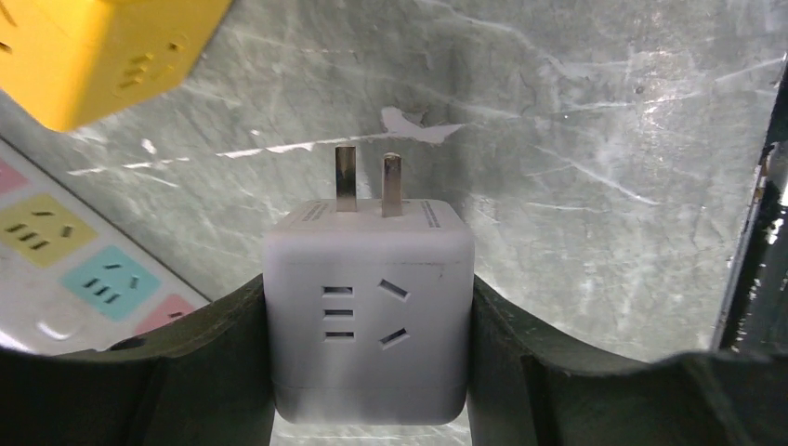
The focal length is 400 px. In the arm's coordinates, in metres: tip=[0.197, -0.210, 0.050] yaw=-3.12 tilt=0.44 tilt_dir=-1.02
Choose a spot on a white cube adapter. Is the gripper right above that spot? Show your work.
White cube adapter: at (368, 264)
Spot straight below the gripper: (376, 272)
Error right in the picture: about 0.009 m
Error up in the picture: about 0.030 m
Picture right, in the arm's axes = (cos(yaw), sin(yaw)) = (cos(-3.12), sin(-3.12)) = (-1.000, -0.022)
Picture up, in the arm's axes = (-sin(yaw), cos(yaw)) = (0.022, -1.000)
Move = error right * picture right + error up * picture up = 0.009 * (-1.000, -0.022) + 0.030 * (0.022, -1.000) = (-0.008, -0.030) m
New position = tip + move = (0.197, -0.210) + (-0.008, -0.030) = (0.189, -0.240) m
Length of the move = sqrt((-0.008)^2 + (-0.030)^2) = 0.031 m
Lined up (within 0.02 m)? 0.031 >= 0.02, so no
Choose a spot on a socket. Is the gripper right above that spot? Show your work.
Socket: at (42, 229)
Spot straight below the gripper: (376, 272)
Error right in the picture: about -0.177 m
Error up in the picture: about -0.013 m (measured in the arm's xy plane; from this camera angle, the point appears above the landing spot)
Picture right, in the arm's axes = (cos(yaw), sin(yaw)) = (cos(-3.12), sin(-3.12)) = (-1.000, -0.022)
Picture up, in the arm's axes = (-sin(yaw), cos(yaw)) = (0.022, -1.000)
Move = error right * picture right + error up * picture up = -0.177 * (-1.000, -0.022) + (-0.013) * (0.022, -1.000) = (0.177, 0.017) m
New position = tip + move = (0.197, -0.210) + (0.177, 0.017) = (0.374, -0.193) m
Length of the move = sqrt(0.177^2 + 0.017^2) = 0.178 m
Lined up (within 0.02 m)? 0.178 >= 0.02, so no
